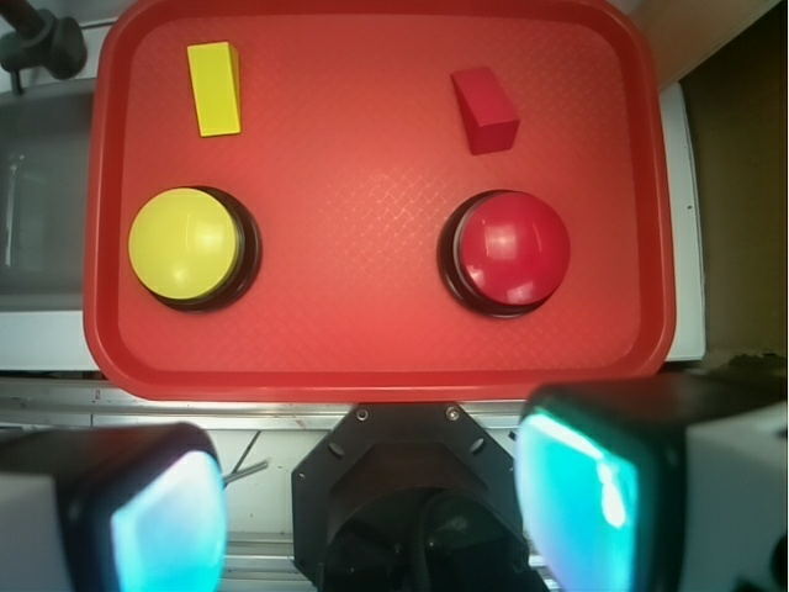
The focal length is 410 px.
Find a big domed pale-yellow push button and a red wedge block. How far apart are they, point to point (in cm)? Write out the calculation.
Big domed pale-yellow push button: pixel (186, 244), depth ≈ 26.1 cm
Red wedge block: pixel (487, 110), depth ≈ 29.0 cm
Offset in the image plane ≈ 22.8 cm
Depth offset = 29.0 − 26.1 = 2.9 cm
Straight-line distance = √(offset in the image plane² + depth offset²) = √(22.8² + 2.9²) = 23.0 cm
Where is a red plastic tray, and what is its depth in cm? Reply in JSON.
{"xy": [371, 371], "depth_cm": 29.7}
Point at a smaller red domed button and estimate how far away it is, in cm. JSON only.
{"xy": [514, 247], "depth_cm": 26.7}
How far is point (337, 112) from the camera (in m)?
0.305
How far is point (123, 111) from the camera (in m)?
0.300
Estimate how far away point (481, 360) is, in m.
0.298
